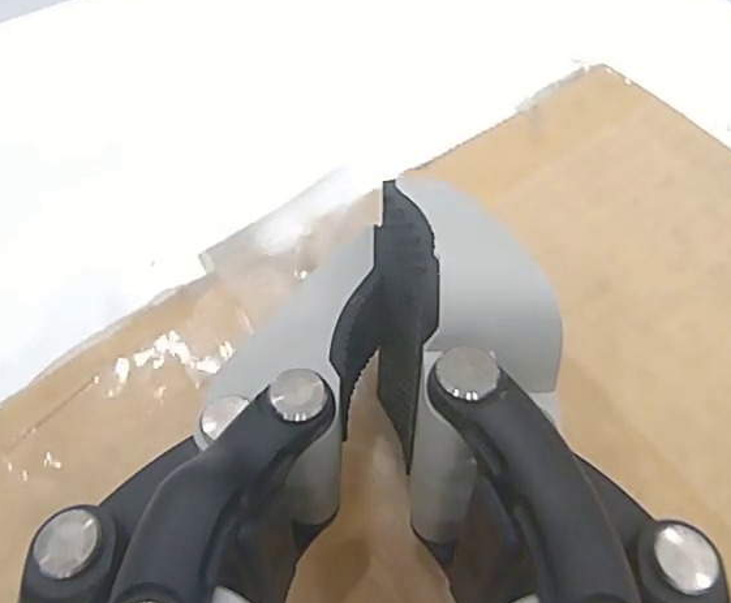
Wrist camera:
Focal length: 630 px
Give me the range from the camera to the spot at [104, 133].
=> 16.7 in
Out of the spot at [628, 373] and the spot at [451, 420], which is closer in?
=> the spot at [451, 420]
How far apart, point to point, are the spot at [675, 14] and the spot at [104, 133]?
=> 16.6 in
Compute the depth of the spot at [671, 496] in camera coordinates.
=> 5.0 in
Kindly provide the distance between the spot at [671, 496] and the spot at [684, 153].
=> 3.8 in
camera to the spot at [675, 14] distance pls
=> 17.0 in
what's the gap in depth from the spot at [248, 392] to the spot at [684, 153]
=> 3.1 in
